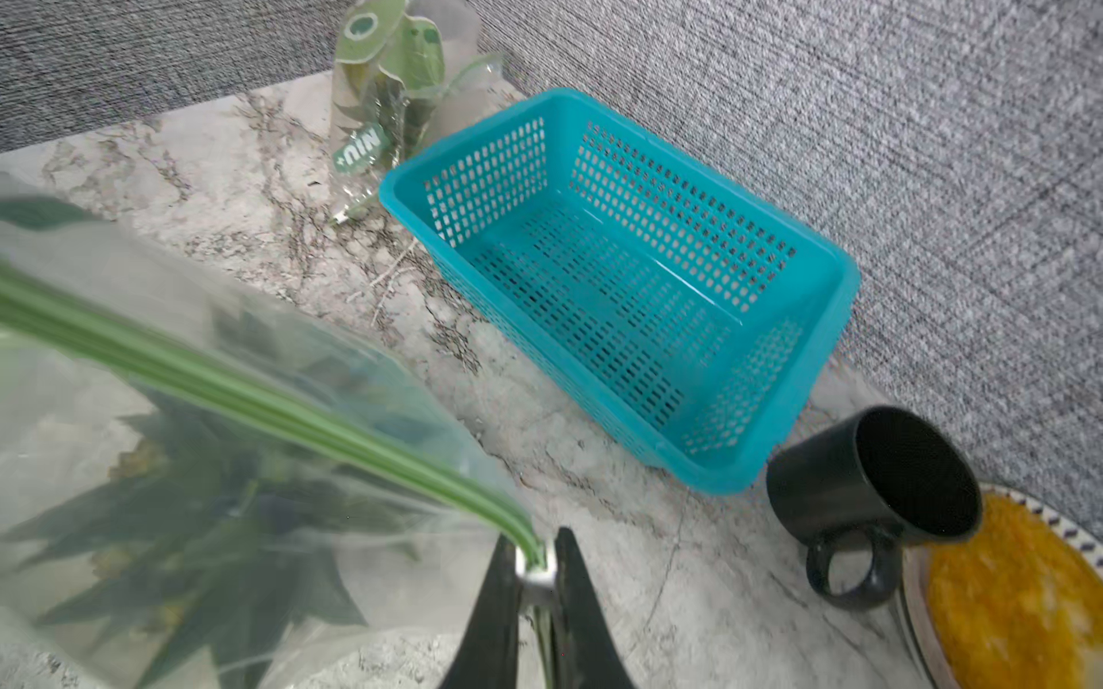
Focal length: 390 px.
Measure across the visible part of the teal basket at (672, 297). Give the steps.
True size ~ 36.4 cm
Edge pixels: (417, 156), (807, 395)
Size in the image = sqrt((807 - 417)**2 + (395 - 156)**2) = 457 px
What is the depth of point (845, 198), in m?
0.382
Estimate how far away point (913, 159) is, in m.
0.333
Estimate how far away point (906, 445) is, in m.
0.281
